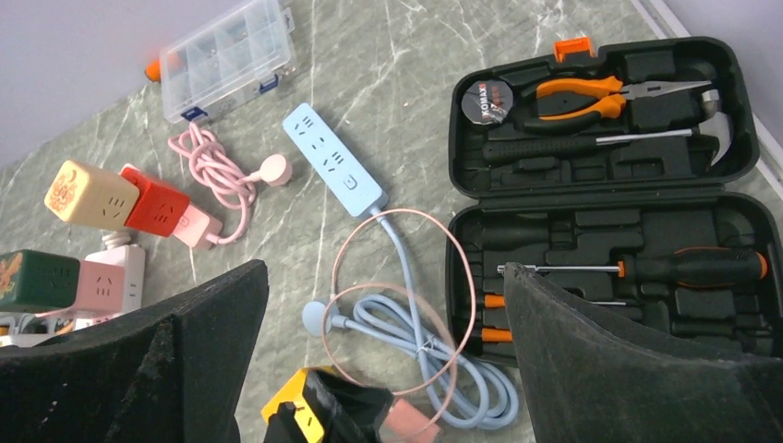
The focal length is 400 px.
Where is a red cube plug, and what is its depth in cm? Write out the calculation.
Location: (162, 203)
Endpoints: (136, 229), (158, 179)
Size in pixels = sqrt((158 - 136)**2 + (229 - 179)**2) = 55 px
Actual size ~ 6.5 cm
Distance from the camera = focal length * actual size / size in pixels = 400 * 6.5 / 55 = 47.3 cm
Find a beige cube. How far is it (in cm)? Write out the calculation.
Location: (90, 198)
Endpoints: (83, 225), (100, 169)
Size in pixels = sqrt((100 - 83)**2 + (225 - 169)**2) = 59 px
Actual size ~ 6.1 cm
Distance from the camera = focal length * actual size / size in pixels = 400 * 6.1 / 59 = 41.4 cm
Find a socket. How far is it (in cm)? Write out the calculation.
Location: (346, 177)
Endpoints: (318, 174), (348, 150)
Size in pixels = sqrt((348 - 318)**2 + (174 - 150)**2) = 38 px
Actual size ~ 4.3 cm
Distance from the camera = focal length * actual size / size in pixels = 400 * 4.3 / 38 = 45.3 cm
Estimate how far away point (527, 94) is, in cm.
40.8
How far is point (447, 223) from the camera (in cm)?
42.2
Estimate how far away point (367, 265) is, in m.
0.439
